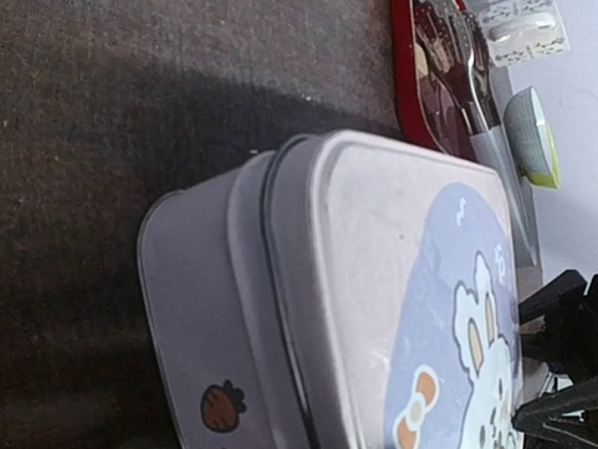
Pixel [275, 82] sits 18 cm from the camera.
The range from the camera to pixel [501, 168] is 31 cm.
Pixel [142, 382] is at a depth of 11 cm.
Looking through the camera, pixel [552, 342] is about 23 cm away.
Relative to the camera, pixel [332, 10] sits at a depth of 22 cm.
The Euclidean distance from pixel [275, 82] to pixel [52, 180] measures 11 cm.
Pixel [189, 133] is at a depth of 14 cm.
